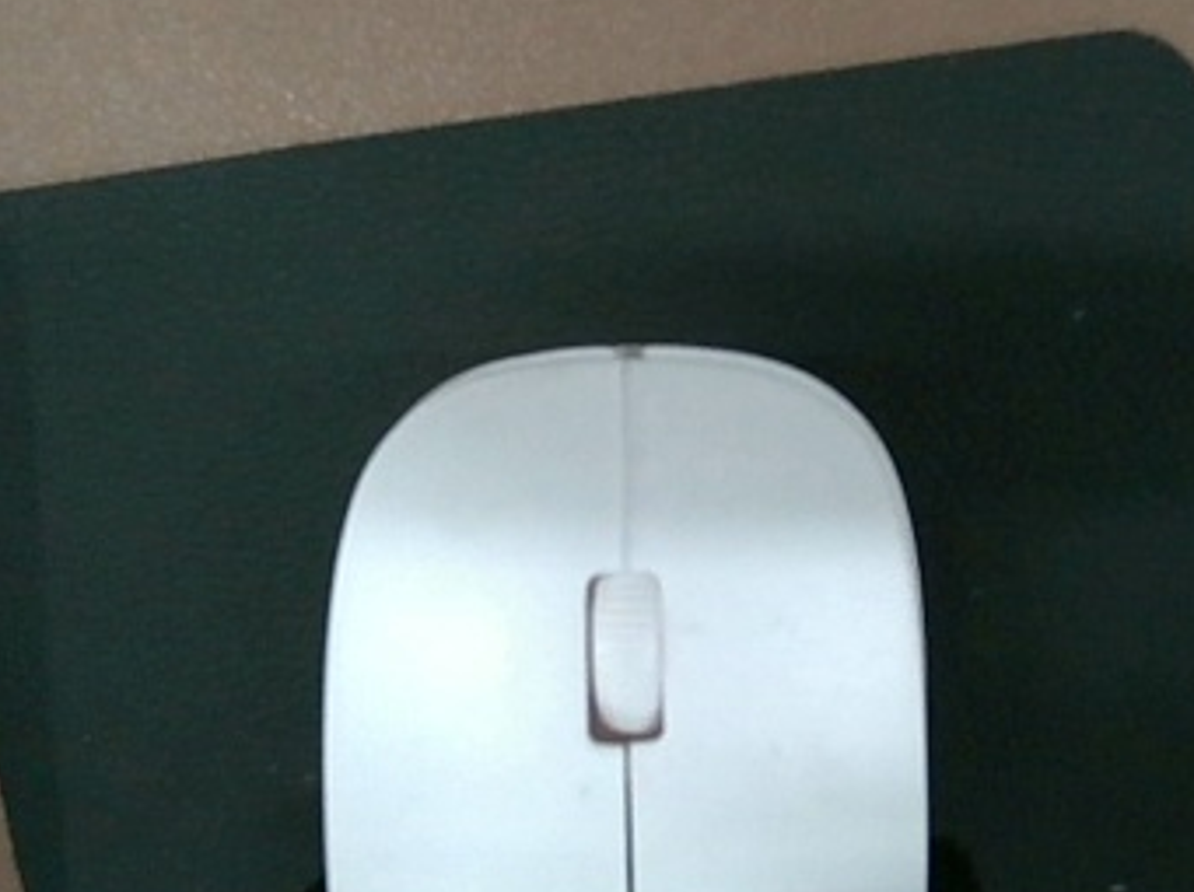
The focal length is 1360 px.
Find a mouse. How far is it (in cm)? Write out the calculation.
Pixel: (628, 704)
Edge pixels: (323, 806), (926, 806)
Span in pixels = 926 - 323 = 603 px
Actual span ≈ 5.5 cm
Depth = focal length * actual span / span in pixels = 1360 * 5.5 / 603 = 12.4 cm
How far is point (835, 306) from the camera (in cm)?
16.6
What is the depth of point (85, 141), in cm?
16.5
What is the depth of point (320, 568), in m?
0.172
